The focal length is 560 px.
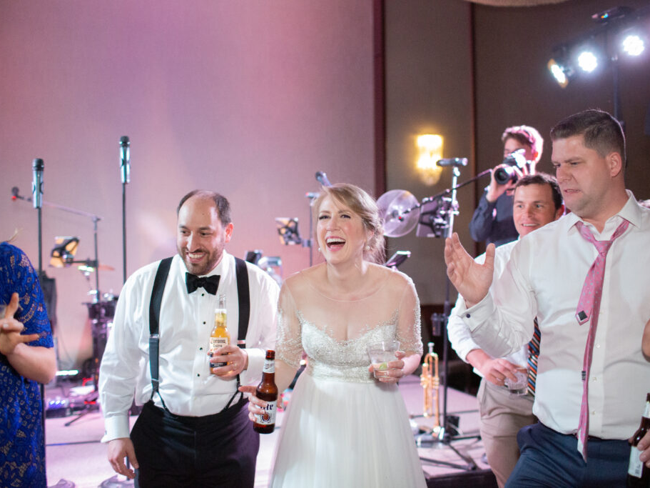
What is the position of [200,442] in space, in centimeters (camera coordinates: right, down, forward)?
(-55, 88, 251)

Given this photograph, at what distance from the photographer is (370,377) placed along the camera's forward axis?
2.29 metres

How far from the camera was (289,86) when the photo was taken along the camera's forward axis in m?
7.82

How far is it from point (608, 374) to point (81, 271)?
6189mm

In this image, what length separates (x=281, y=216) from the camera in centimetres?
781

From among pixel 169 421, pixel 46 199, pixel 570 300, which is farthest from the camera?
pixel 46 199

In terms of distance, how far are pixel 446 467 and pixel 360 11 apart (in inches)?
246

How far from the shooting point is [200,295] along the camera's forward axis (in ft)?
8.77

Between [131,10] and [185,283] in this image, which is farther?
[131,10]

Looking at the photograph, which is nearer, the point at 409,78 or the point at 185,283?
the point at 185,283

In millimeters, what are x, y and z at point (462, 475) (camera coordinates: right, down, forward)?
(947, 1589, 3863)

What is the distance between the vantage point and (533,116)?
6.68m

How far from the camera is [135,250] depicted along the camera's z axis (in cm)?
733

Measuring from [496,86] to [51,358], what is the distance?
21.4 ft

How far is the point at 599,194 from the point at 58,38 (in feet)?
23.1

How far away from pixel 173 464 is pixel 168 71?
6.08 meters

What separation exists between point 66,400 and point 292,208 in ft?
12.0

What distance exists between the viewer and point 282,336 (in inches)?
94.6

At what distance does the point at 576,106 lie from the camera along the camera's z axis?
6.20 metres

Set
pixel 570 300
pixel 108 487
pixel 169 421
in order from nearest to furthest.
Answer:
pixel 570 300
pixel 169 421
pixel 108 487

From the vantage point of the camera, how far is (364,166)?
7923 mm

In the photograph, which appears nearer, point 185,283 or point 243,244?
point 185,283

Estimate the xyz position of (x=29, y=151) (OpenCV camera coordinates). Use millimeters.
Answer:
(-3653, -1147, 7022)
